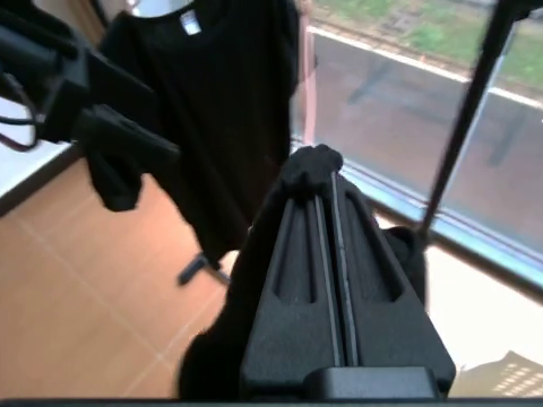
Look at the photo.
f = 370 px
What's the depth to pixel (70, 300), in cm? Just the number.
150.4

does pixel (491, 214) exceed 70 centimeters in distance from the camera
yes

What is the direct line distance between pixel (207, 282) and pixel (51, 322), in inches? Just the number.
24.9

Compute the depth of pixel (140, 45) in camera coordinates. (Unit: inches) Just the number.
24.4

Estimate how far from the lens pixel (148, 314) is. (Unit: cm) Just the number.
140.9

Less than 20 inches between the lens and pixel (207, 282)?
no

